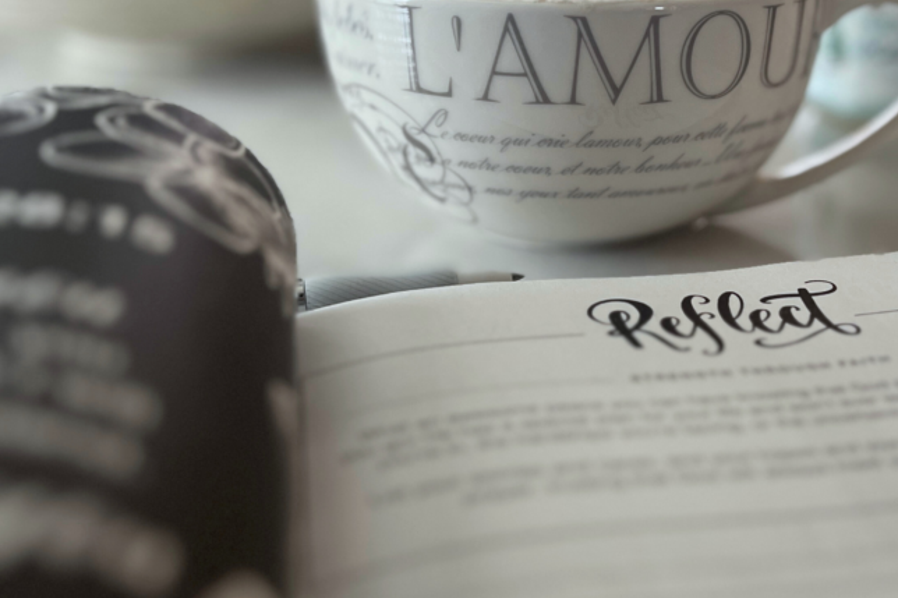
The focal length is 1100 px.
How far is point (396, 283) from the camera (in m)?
0.309
